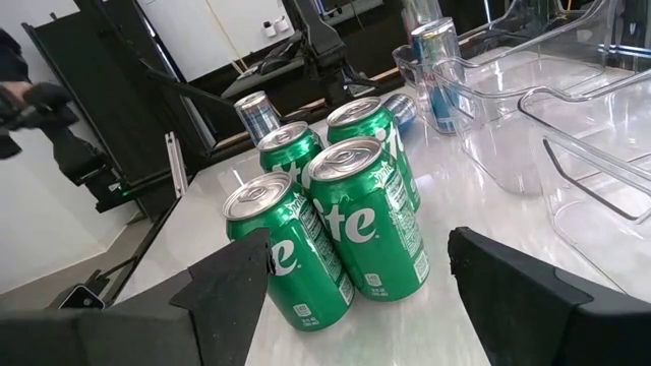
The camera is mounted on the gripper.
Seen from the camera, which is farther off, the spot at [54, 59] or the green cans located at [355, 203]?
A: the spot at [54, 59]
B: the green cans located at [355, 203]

A

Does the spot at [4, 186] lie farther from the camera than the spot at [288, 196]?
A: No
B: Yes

B

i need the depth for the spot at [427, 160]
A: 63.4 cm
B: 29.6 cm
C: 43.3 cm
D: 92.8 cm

C

